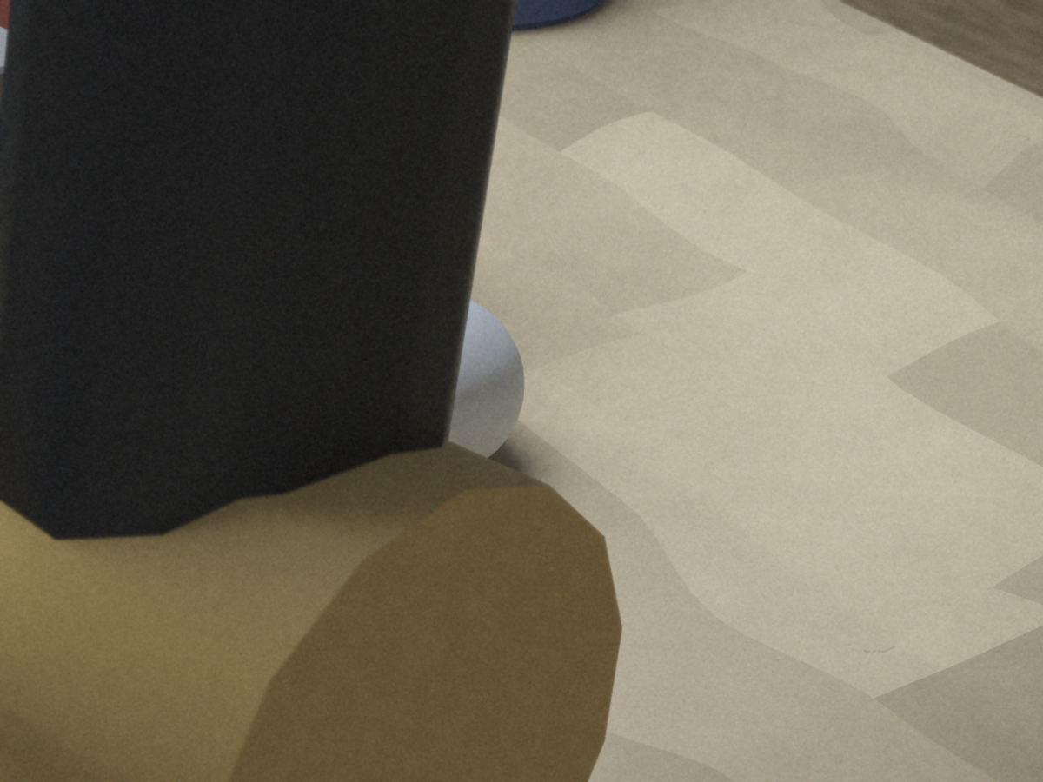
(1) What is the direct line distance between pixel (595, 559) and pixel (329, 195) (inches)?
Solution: ~2.9 inches
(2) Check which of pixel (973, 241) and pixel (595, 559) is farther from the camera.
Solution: pixel (973, 241)
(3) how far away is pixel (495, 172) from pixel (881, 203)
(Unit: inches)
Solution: ~4.8 inches
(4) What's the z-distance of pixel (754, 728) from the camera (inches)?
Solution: ~20.8 inches
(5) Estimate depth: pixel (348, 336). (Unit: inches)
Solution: ~12.2 inches
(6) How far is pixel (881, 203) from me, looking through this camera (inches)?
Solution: ~29.2 inches
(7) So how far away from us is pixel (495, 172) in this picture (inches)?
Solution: ~30.1 inches
